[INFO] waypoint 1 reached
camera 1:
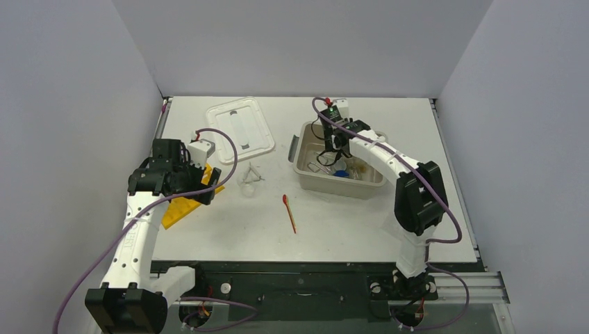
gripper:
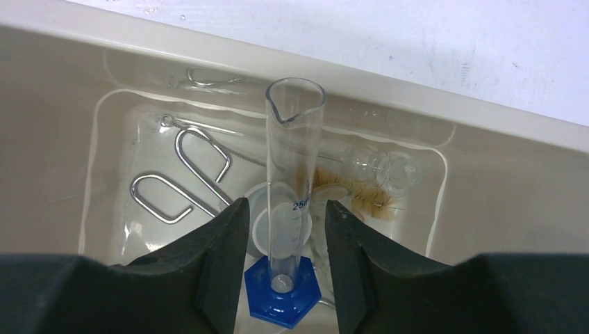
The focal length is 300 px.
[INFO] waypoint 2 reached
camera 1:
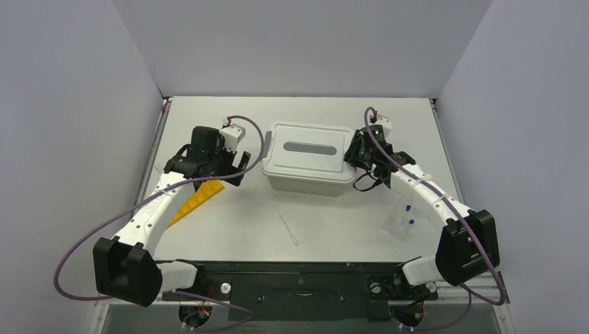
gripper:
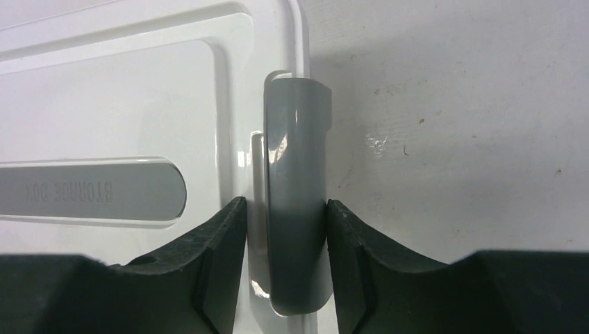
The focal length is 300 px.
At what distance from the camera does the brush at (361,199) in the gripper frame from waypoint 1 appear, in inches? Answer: 10.2
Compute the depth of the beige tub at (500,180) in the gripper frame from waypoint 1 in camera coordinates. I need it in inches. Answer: 7.6
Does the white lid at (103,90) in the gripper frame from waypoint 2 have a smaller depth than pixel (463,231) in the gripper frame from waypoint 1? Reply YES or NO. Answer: YES
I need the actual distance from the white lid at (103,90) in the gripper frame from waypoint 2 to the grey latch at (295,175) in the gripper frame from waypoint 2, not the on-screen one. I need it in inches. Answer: 5.0
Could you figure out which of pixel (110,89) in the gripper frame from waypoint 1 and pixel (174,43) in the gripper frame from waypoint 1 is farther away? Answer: pixel (110,89) in the gripper frame from waypoint 1
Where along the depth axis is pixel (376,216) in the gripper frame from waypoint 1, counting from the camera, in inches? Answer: 10.6
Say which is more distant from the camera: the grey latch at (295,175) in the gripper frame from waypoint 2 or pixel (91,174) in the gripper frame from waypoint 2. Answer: pixel (91,174) in the gripper frame from waypoint 2
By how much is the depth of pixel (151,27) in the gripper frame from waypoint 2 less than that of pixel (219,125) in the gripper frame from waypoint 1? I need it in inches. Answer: 3.0
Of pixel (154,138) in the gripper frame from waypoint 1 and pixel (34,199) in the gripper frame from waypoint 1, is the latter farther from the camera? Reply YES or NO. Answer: NO
